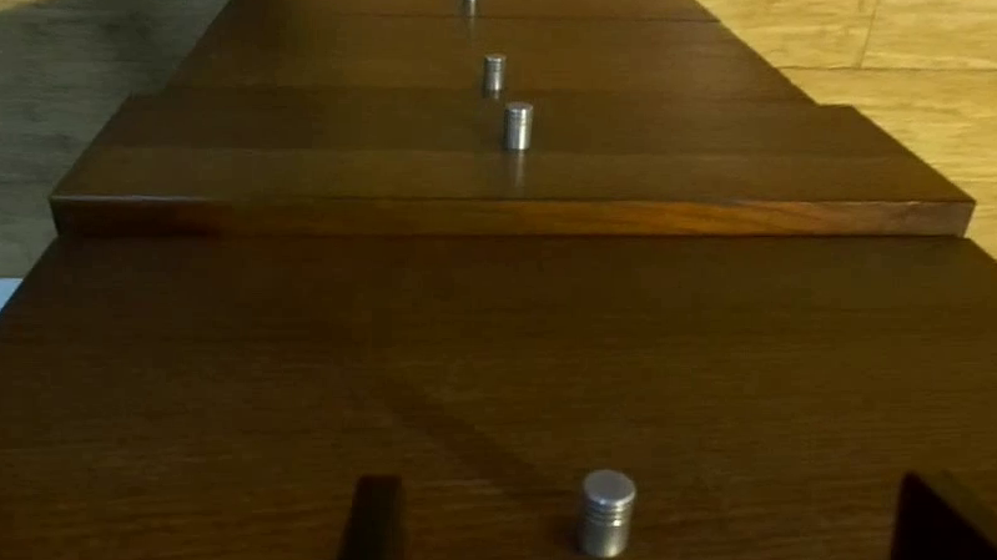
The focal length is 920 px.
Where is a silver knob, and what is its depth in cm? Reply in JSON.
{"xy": [607, 487], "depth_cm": 20.4}
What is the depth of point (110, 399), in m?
0.252
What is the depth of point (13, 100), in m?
1.058
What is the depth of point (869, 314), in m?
0.308
